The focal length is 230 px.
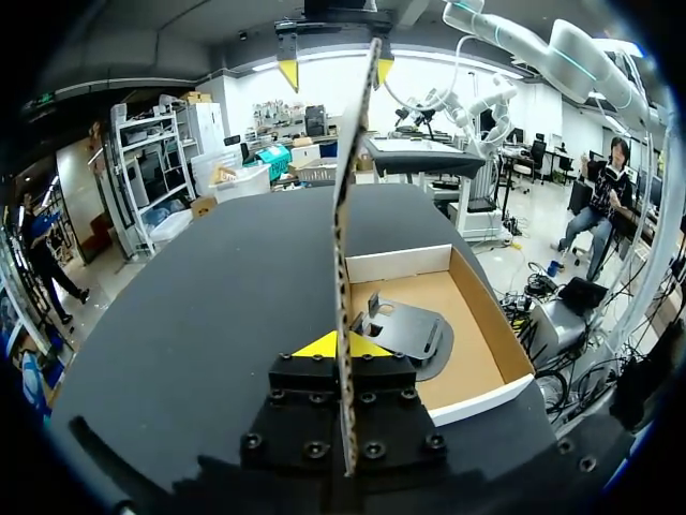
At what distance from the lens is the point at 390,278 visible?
0.278m

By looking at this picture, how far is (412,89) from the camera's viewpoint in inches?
147.22

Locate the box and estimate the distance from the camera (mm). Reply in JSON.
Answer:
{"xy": [487, 334], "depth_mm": 181}

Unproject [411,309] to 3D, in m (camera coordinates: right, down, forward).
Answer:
(0.061, 0.052, 0.196)

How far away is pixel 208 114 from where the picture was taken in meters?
3.146

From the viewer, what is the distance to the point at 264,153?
1.473 metres

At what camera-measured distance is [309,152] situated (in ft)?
11.792

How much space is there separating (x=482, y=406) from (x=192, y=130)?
4607mm

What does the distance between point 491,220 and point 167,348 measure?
1.983 meters

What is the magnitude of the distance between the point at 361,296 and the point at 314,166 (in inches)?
44.68

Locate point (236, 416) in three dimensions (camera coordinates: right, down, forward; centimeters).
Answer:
(-9.4, 14.3, 14.0)

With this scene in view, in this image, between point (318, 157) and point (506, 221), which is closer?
point (506, 221)

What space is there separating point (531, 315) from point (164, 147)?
4.649 meters

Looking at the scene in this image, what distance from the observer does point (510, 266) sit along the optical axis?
1.438 metres

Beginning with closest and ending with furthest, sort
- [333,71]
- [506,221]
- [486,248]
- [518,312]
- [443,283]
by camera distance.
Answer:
[443,283] < [518,312] < [486,248] < [506,221] < [333,71]

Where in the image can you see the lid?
(342, 215)

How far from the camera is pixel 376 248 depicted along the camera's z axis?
13.69 inches

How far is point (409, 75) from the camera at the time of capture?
140.93 inches

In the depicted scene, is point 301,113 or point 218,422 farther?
point 301,113
